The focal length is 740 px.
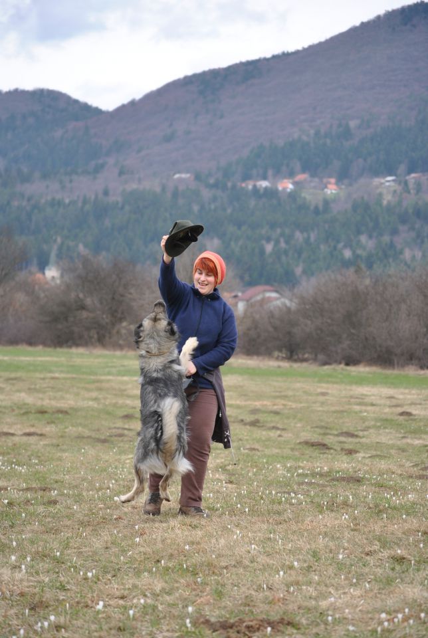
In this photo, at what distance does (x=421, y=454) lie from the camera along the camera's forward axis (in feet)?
50.2

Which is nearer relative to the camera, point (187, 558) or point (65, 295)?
point (187, 558)

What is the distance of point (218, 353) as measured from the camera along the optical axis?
27.8 feet

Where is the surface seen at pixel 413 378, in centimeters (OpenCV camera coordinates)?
(1117, 333, 4141)

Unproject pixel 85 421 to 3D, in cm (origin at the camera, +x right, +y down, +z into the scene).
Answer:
(-359, 286, 2064)

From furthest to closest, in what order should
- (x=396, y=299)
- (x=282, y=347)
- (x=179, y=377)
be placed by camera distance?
(x=282, y=347) → (x=396, y=299) → (x=179, y=377)

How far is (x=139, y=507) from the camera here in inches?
360

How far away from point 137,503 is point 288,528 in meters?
2.53

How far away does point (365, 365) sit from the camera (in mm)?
52969

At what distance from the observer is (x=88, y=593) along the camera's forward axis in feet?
18.8

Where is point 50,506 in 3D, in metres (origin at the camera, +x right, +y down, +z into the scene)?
(-2.02, 2.33, 9.18)

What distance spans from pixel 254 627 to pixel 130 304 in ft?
223

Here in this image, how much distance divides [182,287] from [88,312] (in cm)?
6539

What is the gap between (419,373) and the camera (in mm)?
46531

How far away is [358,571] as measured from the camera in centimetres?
611

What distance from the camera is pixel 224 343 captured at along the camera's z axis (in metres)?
8.67

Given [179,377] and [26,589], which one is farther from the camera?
[179,377]

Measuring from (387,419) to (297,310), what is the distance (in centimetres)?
4023

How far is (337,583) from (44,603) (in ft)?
7.42

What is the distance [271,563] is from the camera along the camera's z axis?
632 centimetres

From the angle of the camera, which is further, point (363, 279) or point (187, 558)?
point (363, 279)

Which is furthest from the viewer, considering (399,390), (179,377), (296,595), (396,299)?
(396,299)

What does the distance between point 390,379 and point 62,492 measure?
32.1 metres
